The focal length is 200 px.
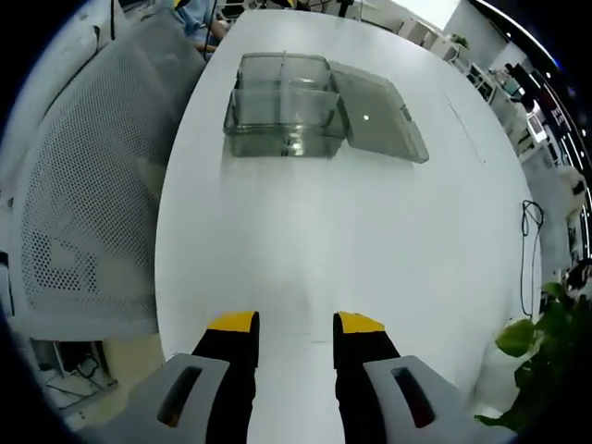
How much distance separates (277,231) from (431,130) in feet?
1.044

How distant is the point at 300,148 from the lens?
0.179 m

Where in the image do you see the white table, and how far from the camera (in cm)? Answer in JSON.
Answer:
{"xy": [305, 232], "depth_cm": 18.1}

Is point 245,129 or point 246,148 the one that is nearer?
point 245,129

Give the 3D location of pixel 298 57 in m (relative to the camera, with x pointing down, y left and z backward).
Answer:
(-0.230, -0.002, -0.194)

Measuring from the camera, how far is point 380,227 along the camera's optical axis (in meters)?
0.193

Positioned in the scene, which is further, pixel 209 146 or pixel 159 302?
pixel 209 146

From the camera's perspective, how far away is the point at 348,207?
19.3 centimetres

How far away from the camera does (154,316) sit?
14.0cm

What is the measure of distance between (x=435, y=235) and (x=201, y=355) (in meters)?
0.259

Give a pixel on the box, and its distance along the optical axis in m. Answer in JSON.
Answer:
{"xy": [282, 111], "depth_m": 0.208}

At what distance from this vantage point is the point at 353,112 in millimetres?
197

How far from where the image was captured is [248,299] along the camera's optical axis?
0.159 m

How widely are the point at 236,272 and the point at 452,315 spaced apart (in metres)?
0.273

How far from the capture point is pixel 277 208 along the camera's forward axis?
18.3 cm

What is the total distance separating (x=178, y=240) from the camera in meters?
0.162

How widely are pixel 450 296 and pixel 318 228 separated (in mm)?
199

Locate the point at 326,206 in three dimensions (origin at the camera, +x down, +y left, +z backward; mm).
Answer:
(-19, -28, -190)

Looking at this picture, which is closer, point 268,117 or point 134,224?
point 134,224
